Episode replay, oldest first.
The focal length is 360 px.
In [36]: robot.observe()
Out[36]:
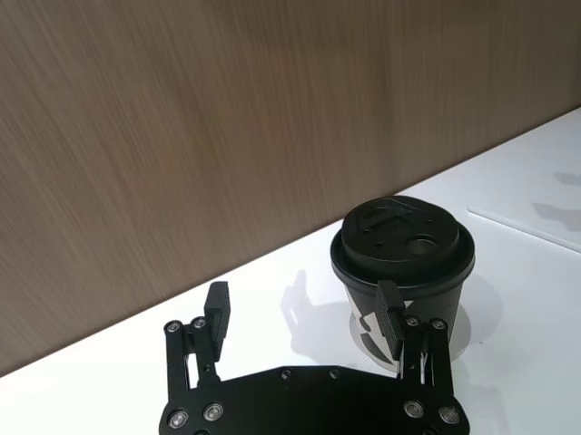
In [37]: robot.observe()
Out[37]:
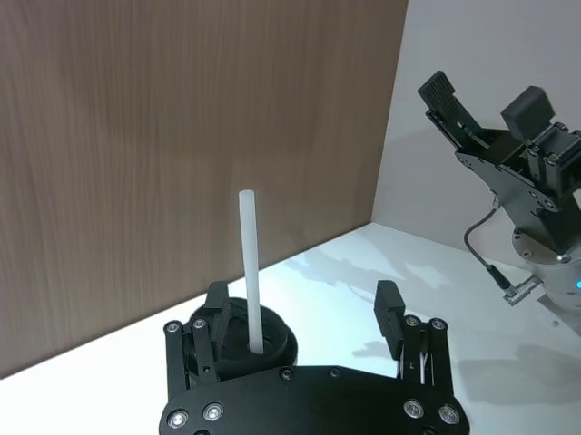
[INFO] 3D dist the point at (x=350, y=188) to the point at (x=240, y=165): 0.340 metres.
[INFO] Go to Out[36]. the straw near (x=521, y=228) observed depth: 0.365 metres.
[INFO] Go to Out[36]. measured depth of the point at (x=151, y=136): 0.318 metres.
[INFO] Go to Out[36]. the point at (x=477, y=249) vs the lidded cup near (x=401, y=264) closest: The lidded cup near (x=401, y=264).
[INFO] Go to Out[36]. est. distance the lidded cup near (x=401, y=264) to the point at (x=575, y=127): 0.566 metres.
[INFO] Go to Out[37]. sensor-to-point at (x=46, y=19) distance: 0.270 metres.
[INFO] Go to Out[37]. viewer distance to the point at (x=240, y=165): 0.474 metres.
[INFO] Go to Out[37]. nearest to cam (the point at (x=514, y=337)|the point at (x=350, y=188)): The point at (x=514, y=337).
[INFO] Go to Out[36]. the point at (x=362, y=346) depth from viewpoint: 0.281 metres.
